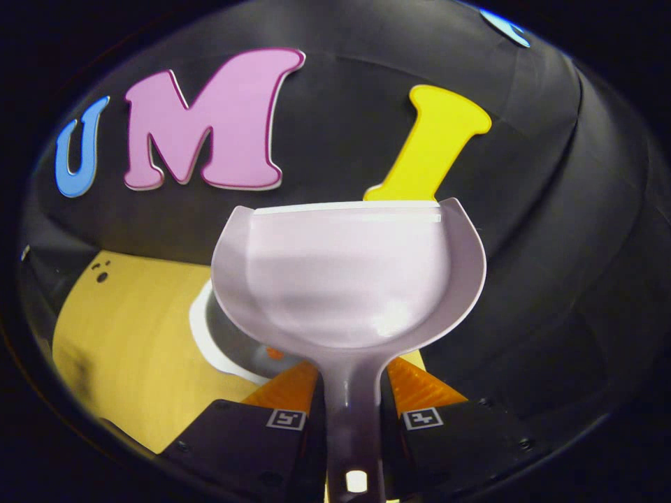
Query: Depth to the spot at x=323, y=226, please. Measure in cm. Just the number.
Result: 17.5
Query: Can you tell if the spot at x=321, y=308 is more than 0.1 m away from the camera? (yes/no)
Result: Yes
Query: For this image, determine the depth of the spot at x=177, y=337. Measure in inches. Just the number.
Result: 11.5
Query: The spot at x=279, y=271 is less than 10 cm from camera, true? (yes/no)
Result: No
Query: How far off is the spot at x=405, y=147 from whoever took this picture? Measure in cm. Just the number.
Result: 29.8
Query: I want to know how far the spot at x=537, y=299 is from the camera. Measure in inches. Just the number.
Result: 16.1
